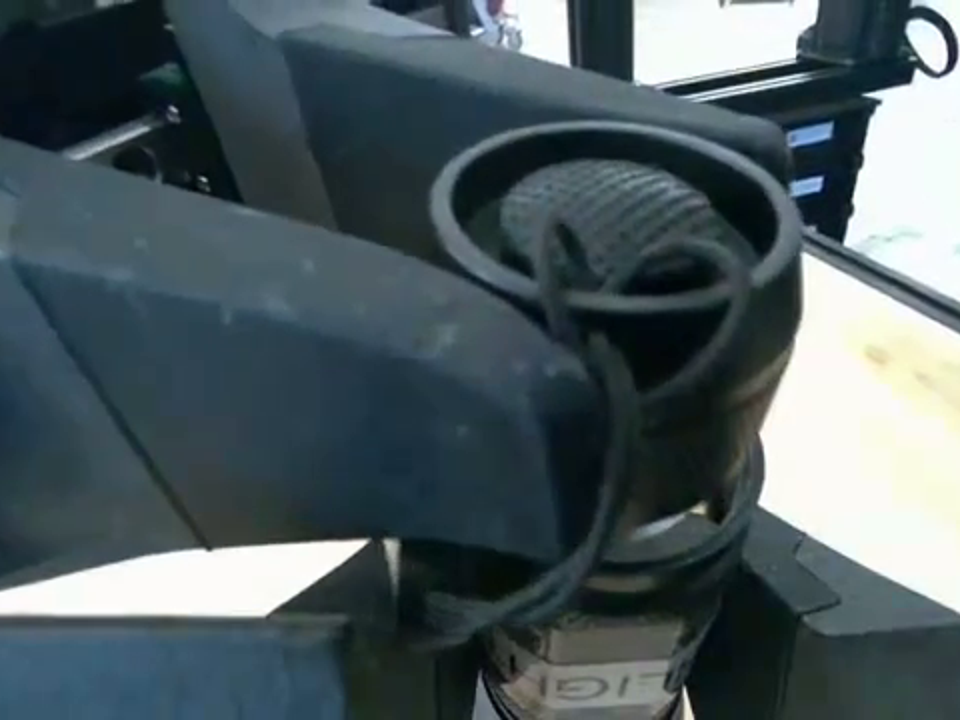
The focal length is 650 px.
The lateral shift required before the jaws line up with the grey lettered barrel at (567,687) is 0.4cm left.
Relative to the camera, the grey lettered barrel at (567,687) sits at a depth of 7.3cm.
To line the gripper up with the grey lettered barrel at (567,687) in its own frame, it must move 0.4cm down.
